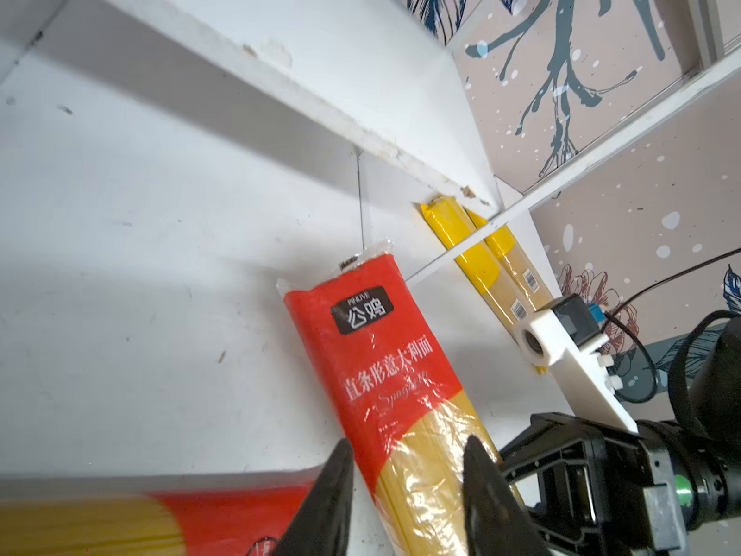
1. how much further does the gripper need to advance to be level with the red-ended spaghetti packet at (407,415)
around 2.9 inches
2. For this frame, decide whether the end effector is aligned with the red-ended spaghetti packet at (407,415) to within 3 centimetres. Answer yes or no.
no
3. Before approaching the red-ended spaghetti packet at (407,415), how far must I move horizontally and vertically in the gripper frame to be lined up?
0.1 inches to the right and 2.8 inches down
